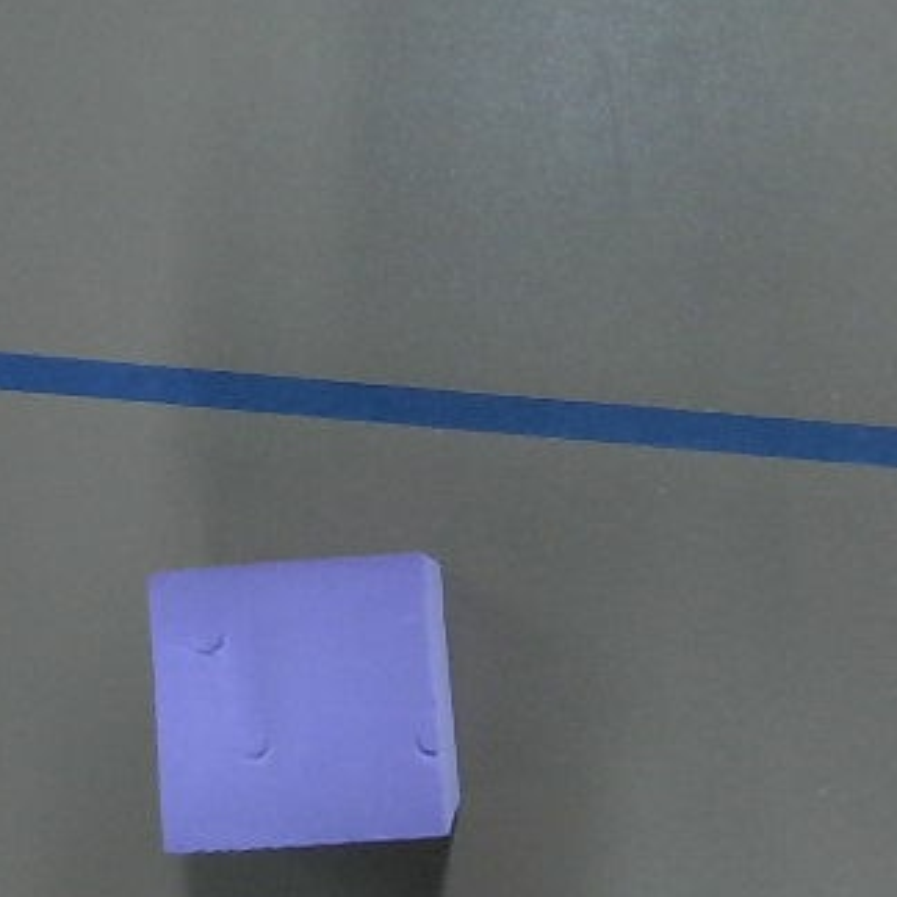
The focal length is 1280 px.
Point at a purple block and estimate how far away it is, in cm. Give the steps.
Pixel: (303, 671)
Edge pixels: (294, 564), (312, 843)
Size in the image = √((312 - 294)² + (843 - 564)²) = 280 px
True size ≈ 5.9 cm
Distance = focal length · true size / size in the image = 1280 · 5.9 / 280 = 27.0 cm
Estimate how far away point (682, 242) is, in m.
0.332
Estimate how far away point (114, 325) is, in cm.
34.3
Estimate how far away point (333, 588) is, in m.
0.273
